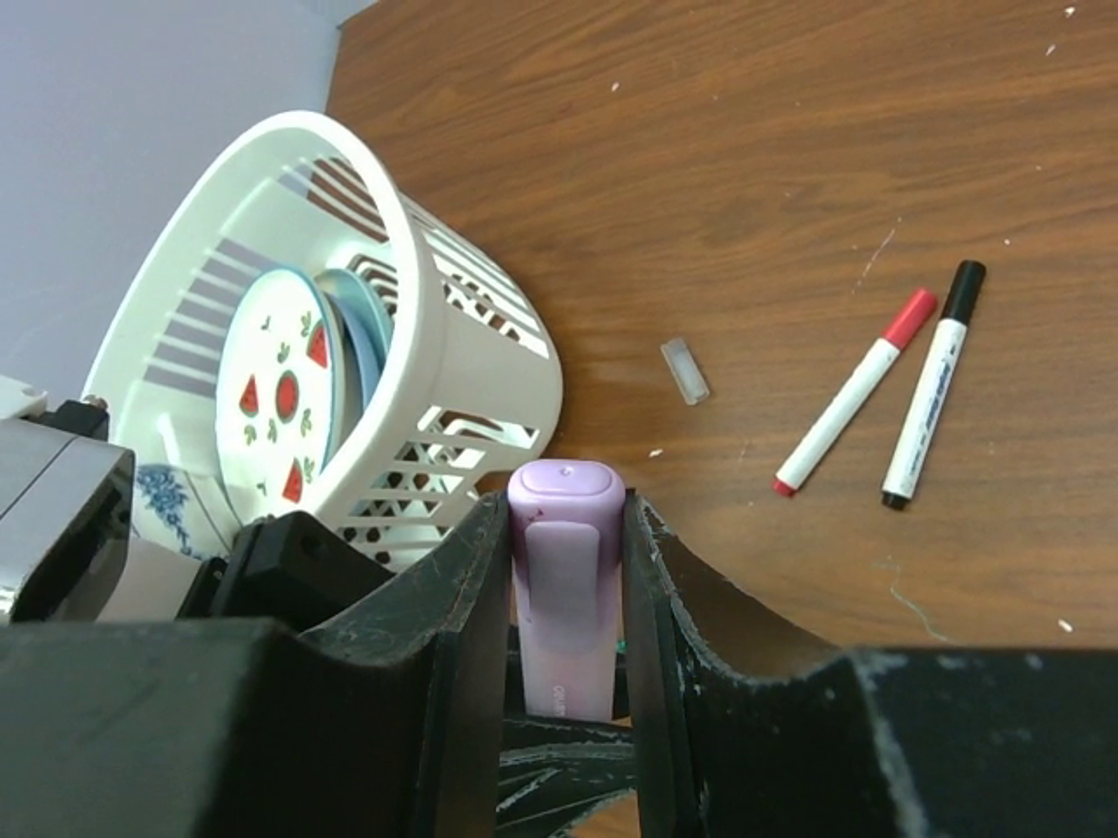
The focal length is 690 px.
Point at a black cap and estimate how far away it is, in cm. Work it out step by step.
Pixel: (972, 271)
Edges: (954, 320), (974, 263)
Span in pixels = √((974 − 954)² + (320 − 263)²) = 60 px
True span ≈ 2.9 cm
Depth = focal length × true span / span in pixels = 690 × 2.9 / 60 = 33.4 cm
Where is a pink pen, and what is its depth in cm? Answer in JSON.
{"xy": [565, 501], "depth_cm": 13.3}
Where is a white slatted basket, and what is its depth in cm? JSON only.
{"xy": [297, 196], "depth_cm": 51.5}
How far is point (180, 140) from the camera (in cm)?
65.9
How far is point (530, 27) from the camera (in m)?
0.561
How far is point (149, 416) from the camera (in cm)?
57.9
